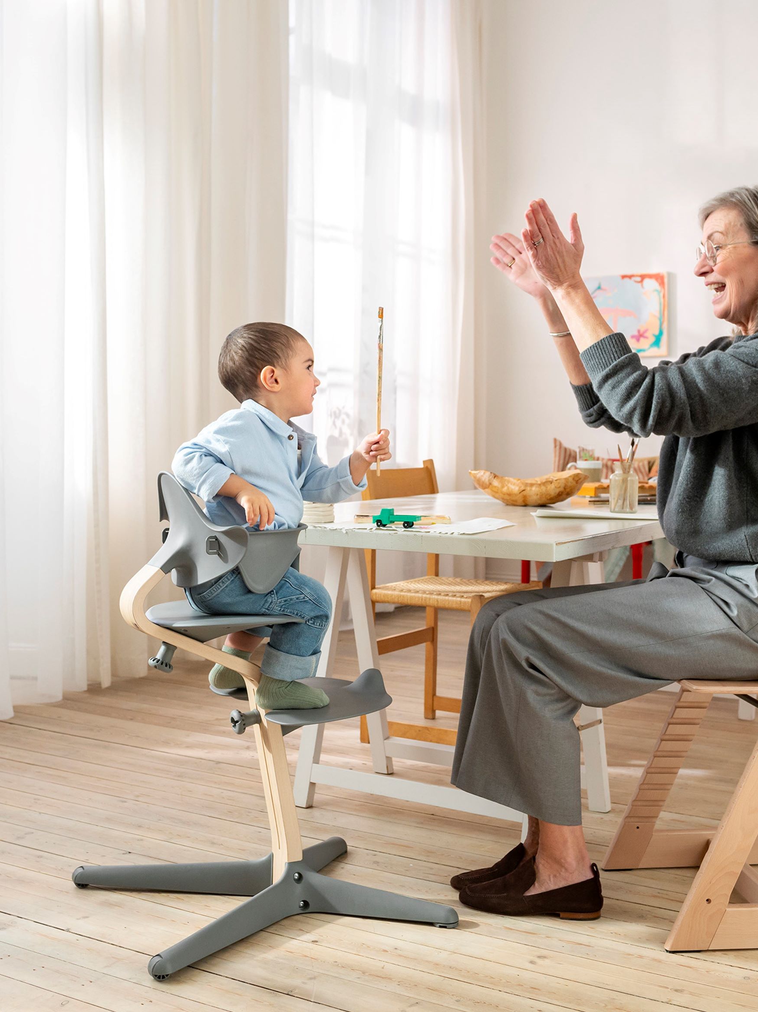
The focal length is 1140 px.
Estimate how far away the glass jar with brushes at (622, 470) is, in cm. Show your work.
Edge pixels: (632, 437), (632, 513)
True span ~ 16.3 cm
Span in the image = 513 - 437 = 76 px
Depth = focal length * true span / span in the image = 1140 * 16.3 / 76 = 244.5 cm
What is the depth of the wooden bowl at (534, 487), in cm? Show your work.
Edge pixels: (473, 480), (586, 479)
True span ~ 26.2 cm
Span in the image = sqrt((586 - 473)**2 + (480 - 479)**2) = 113 px
Depth = focal length * true span / span in the image = 1140 * 26.2 / 113 = 264.3 cm
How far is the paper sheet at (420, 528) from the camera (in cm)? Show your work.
Edge pixels: (322, 524), (503, 528)
True span ~ 34.2 cm
Span in the image = sqrt((503 - 322)**2 + (528 - 524)**2) = 181 px
Depth = focal length * true span / span in the image = 1140 * 34.2 / 181 = 215.4 cm
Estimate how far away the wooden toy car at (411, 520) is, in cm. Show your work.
Edge pixels: (372, 517), (450, 519)
True span ~ 15.2 cm
Span in the image = sqrt((450 - 372)**2 + (519 - 517)**2) = 78 px
Depth = focal length * true span / span in the image = 1140 * 15.2 / 78 = 222.2 cm
